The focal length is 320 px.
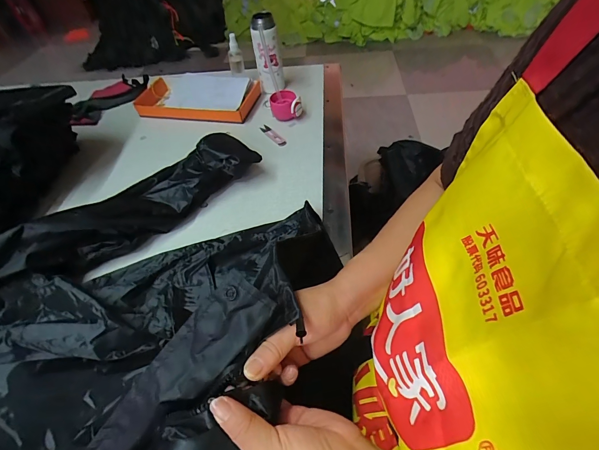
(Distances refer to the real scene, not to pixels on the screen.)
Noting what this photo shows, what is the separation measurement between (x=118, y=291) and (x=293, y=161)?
41.4cm

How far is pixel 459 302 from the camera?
0.198m

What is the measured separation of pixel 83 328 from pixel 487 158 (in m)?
0.516

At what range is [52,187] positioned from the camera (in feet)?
2.243

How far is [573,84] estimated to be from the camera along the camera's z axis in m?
0.180

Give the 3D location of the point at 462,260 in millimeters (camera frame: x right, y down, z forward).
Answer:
(107, 23, 210)

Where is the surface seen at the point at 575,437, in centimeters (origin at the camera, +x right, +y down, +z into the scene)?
(10.7, 8.2, 12.4)

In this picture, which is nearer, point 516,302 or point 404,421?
point 516,302

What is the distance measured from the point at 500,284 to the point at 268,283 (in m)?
0.178

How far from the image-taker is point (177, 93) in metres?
0.924

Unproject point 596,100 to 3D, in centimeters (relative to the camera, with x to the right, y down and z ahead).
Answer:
(15.5, -6.5, 16.7)

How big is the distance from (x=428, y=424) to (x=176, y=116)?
87.1cm

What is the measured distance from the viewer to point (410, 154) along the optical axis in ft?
4.436

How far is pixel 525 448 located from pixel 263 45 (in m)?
0.885

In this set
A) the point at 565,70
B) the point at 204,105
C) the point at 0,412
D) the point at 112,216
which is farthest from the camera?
the point at 204,105

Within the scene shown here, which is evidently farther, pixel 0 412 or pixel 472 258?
pixel 0 412

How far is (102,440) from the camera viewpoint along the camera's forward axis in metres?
0.266

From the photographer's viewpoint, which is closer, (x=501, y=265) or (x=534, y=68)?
(x=501, y=265)

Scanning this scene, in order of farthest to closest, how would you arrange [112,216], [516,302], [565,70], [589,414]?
[112,216], [565,70], [516,302], [589,414]

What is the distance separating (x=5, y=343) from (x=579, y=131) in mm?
637

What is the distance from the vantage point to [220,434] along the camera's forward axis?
0.229m

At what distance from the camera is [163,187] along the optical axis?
1.974 ft

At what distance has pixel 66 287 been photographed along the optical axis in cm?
47.5
